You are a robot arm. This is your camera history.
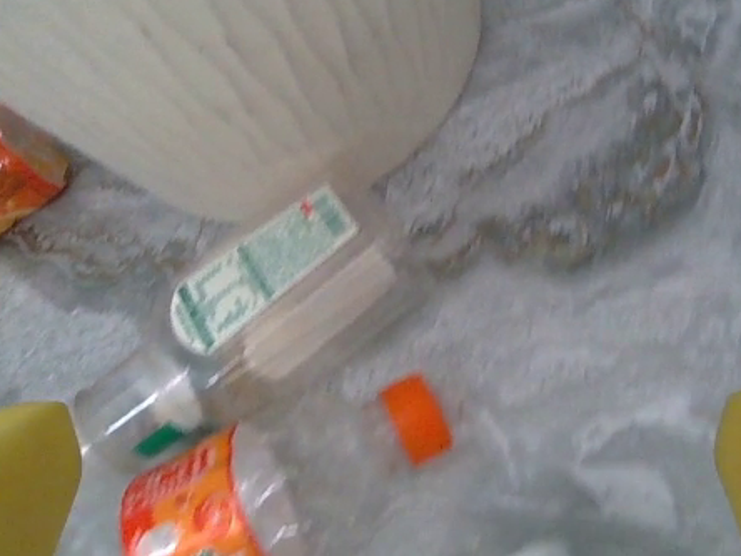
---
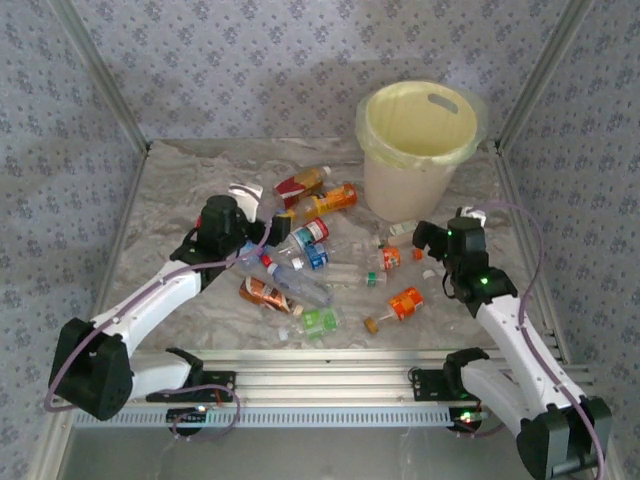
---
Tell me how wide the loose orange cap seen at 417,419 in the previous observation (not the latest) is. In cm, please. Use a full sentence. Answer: In reality, the loose orange cap seen at 417,419 in the previous observation (not the latest) is 1.8 centimetres wide.
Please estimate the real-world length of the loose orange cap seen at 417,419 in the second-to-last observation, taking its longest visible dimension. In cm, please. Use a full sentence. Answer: The real-world length of the loose orange cap seen at 417,419 in the second-to-last observation comes to approximately 3.0 centimetres.
